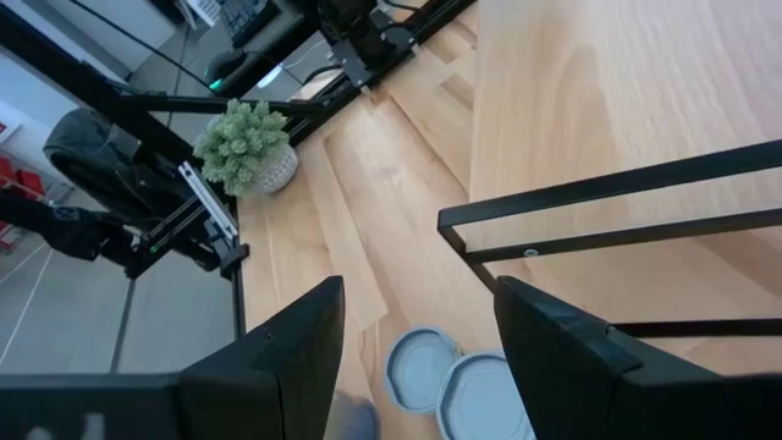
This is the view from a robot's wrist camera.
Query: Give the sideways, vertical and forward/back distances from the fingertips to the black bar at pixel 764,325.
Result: right 9.0 inches / down 3.7 inches / forward 4.6 inches
